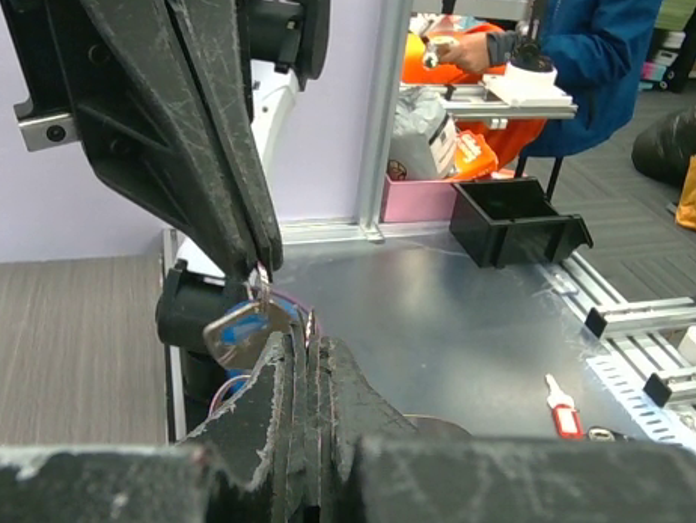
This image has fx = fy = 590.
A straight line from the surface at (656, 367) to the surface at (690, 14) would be 436.4 centimetres long.
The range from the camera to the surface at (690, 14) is 413.4 centimetres.
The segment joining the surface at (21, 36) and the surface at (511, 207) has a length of 78.9 centimetres.
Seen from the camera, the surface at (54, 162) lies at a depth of 70.2 centimetres.
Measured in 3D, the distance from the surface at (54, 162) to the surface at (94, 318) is 20.4 centimetres.
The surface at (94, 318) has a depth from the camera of 65.1 centimetres.
